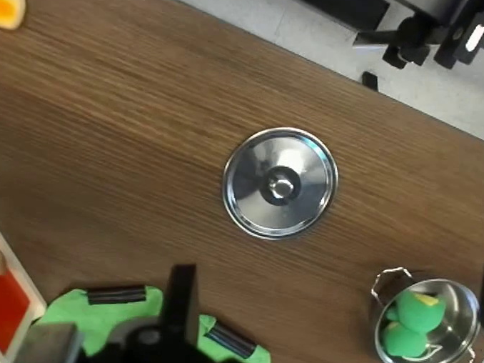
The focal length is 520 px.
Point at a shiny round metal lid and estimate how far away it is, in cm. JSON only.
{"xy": [280, 179], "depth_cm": 43.8}
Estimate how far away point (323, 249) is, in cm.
46.7
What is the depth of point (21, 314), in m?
0.426
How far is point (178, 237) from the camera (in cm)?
44.8
